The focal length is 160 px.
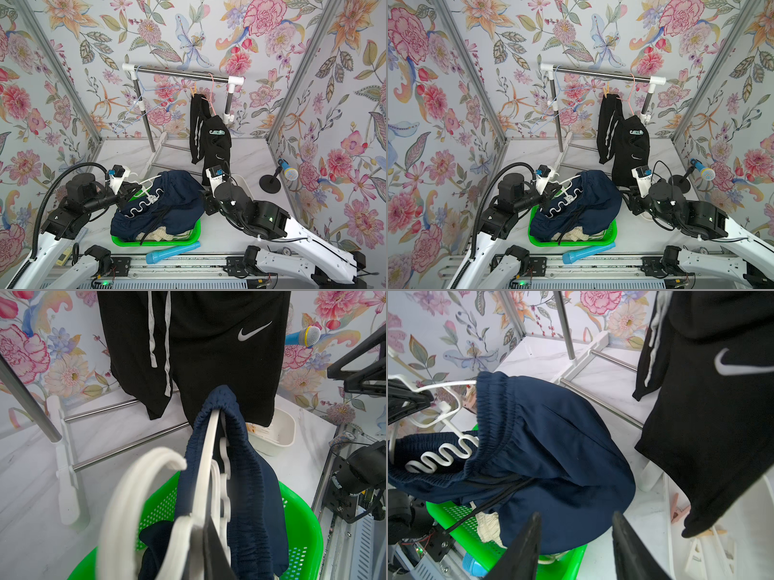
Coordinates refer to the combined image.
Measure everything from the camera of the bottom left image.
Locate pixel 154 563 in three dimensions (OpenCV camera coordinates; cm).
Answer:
(-5.8, 18.2, 25.4)

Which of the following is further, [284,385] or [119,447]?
[284,385]

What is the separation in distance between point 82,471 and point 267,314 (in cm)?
50.3

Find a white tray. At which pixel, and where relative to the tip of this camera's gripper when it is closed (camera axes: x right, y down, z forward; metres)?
(281, 431), offset (0.301, -0.063, 0.452)

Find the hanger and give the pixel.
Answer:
(206,466)

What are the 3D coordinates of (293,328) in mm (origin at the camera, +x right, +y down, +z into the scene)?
(392, -391, 608)

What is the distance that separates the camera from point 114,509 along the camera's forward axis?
70 mm

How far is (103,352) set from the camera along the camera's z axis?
56.1cm

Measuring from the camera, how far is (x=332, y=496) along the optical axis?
42.3 centimetres

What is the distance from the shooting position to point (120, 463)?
16.90 inches

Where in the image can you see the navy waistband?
(251,478)

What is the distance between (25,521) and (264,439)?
0.56m

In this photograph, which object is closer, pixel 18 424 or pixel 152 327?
pixel 152 327

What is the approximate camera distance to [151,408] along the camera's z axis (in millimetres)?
504

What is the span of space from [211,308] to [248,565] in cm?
35.7

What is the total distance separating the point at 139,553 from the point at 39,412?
315mm

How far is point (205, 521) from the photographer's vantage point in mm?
87

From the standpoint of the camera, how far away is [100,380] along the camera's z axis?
60.0 cm

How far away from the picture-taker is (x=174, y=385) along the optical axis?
61.1 cm

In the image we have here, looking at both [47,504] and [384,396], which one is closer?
[384,396]
